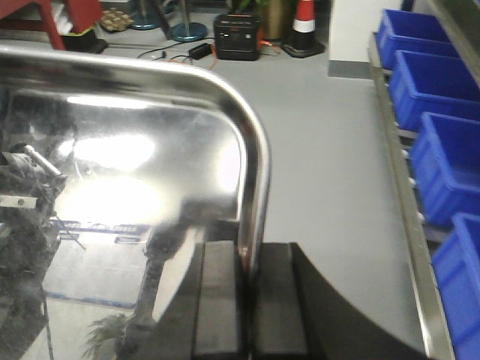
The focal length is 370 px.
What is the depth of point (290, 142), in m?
1.881
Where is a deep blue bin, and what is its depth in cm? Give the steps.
Pixel: (445, 150)
Endpoints: (444, 115), (444, 226)
Span in the image = 226 - 115 = 111 px
True span ≈ 31.8 cm
Distance = focal length * true span / span in the image = 370 * 31.8 / 111 = 106.0 cm
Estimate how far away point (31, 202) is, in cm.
18.4
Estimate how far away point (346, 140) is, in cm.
184.1
